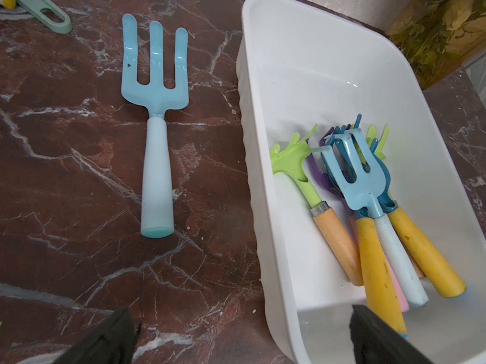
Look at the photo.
1. After a horizontal flip of the picture, which one should I tell a viewer is the rightmost, the wooden handle @ x=334, y=233 or the yellow handle @ x=445, y=279?
The wooden handle
2. Seen from the wrist camera, if the arm fetches the yellow handle @ x=445, y=279 and brings it back to the gripper's starting point, is the trip back a move to the left?
Yes
3. If the wooden handle @ x=334, y=233 slid a bit rightward in the camera's view, would the room between it and the gripper become smaller or larger?
Larger
